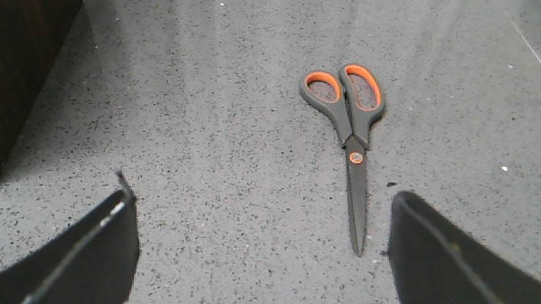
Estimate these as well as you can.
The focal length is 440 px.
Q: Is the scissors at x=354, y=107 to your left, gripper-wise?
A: no
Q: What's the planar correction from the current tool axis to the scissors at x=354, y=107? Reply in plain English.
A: The sideways and vertical offset from the gripper's axis to the scissors at x=354, y=107 is 7.7 centimetres right and 7.3 centimetres down.
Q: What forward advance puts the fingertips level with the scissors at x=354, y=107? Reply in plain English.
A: For the fingertips to be even with the scissors at x=354, y=107, the arm must advance 26.4 centimetres.
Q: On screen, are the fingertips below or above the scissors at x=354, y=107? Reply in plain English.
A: In the photo, the fingertips are below the scissors at x=354, y=107.
